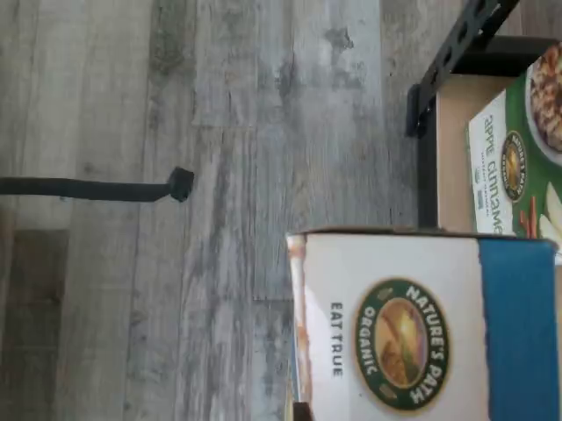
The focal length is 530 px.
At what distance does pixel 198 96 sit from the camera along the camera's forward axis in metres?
0.554

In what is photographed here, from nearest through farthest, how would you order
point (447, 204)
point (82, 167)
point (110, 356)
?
point (447, 204) → point (110, 356) → point (82, 167)

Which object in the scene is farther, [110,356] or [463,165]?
[110,356]

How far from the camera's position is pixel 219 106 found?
1.809 ft

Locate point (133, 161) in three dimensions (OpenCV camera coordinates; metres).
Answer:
(-0.158, -0.059, 0.540)

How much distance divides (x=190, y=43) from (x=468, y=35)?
11.98 inches

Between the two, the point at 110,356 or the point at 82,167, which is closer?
the point at 110,356

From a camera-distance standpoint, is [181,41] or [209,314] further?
[181,41]

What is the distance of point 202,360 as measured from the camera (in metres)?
0.500

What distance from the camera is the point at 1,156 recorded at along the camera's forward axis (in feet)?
1.780

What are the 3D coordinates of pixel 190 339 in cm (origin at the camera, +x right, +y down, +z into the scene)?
(-9.3, 11.4, 50.3)

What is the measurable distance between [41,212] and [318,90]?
30.6cm

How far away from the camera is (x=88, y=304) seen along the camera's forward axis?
1.677ft

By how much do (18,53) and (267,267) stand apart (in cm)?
35.0

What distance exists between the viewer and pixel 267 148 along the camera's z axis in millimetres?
542

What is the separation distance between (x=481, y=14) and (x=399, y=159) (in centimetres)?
20.1

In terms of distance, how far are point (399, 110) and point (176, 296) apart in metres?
0.294

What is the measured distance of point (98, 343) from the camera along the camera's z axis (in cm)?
50.4

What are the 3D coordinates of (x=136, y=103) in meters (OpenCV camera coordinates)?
(-0.158, -0.121, 0.553)

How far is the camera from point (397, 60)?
1.845 feet

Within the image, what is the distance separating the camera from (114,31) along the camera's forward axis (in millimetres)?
569

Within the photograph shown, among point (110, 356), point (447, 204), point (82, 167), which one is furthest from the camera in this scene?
point (82, 167)

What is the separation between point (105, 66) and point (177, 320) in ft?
0.910
